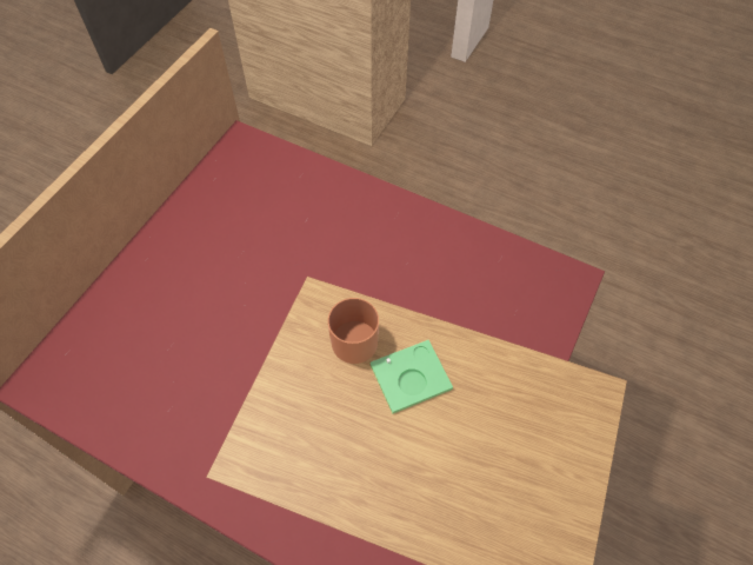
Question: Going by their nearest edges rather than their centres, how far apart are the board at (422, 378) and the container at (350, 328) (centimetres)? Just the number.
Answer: 1

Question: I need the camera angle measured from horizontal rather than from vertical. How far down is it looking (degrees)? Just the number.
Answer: 59

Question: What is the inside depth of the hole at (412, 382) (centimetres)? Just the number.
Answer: 1

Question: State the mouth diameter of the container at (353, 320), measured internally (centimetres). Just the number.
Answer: 9

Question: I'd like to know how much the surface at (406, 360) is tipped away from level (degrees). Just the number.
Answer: 0

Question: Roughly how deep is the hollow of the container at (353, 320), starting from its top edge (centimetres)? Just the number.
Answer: 8

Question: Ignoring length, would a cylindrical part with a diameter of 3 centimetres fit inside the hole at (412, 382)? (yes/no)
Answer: yes

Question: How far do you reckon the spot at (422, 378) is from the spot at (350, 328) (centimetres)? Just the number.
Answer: 17

